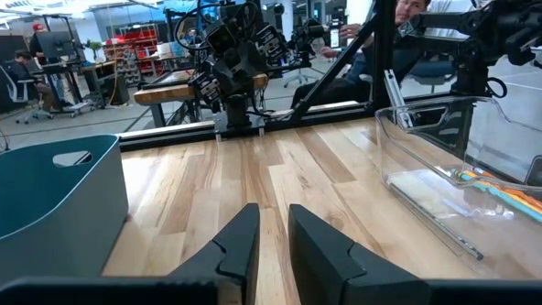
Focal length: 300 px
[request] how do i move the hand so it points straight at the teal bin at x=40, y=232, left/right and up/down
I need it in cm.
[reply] Left by 18.1 cm, then down by 7.5 cm.
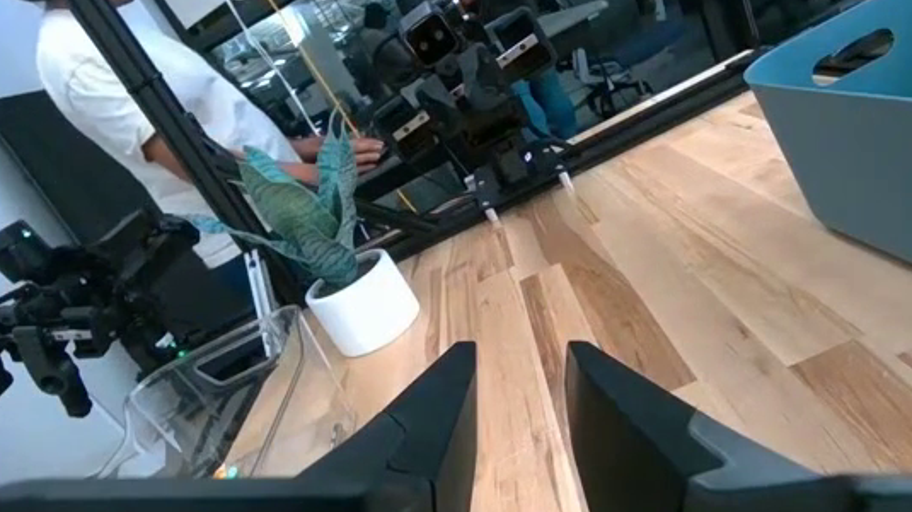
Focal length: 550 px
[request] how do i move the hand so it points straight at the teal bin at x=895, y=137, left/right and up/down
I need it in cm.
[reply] Right by 19.3 cm, then up by 2.3 cm.
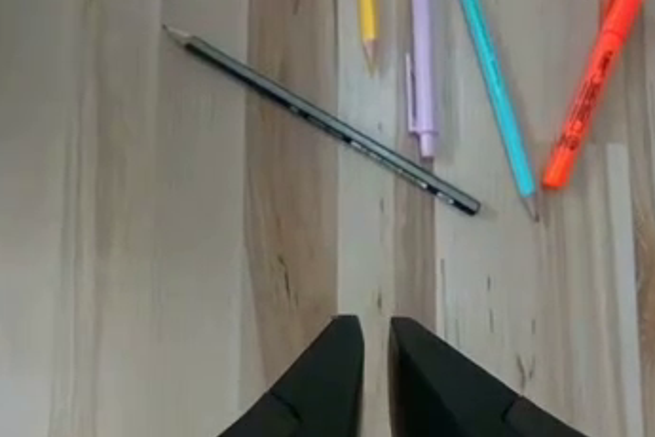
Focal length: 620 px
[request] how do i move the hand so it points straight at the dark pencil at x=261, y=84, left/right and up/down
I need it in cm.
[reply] Left by 4.2 cm, then up by 2.6 cm.
